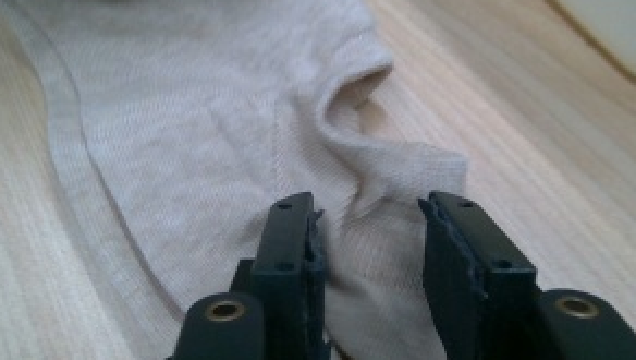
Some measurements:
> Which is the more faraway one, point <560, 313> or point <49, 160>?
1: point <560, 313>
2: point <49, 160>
2
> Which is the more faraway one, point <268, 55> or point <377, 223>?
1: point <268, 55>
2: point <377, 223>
1
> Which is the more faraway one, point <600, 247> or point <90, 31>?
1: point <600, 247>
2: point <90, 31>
2
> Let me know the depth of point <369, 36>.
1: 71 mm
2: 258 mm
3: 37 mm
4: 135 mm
4
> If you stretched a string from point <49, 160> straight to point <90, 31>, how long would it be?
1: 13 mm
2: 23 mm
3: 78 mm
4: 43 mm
4
